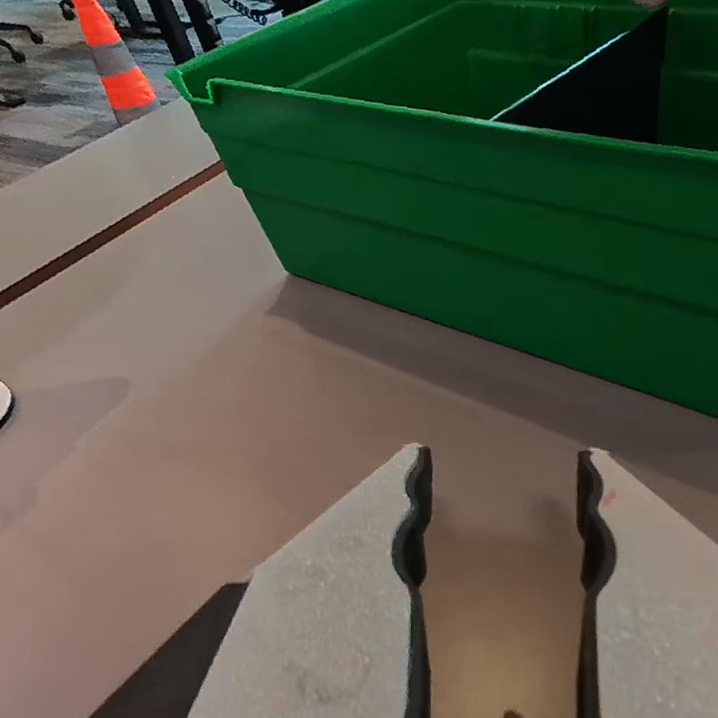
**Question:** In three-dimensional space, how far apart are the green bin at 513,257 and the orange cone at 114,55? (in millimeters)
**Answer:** 1815

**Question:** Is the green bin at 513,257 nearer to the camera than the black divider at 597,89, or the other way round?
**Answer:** green bin

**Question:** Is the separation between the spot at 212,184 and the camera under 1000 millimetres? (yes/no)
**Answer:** Yes

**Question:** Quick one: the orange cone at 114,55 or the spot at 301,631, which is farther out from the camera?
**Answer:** orange cone at 114,55

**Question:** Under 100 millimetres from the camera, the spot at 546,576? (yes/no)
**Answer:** No

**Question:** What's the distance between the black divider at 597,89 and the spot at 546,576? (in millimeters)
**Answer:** 249

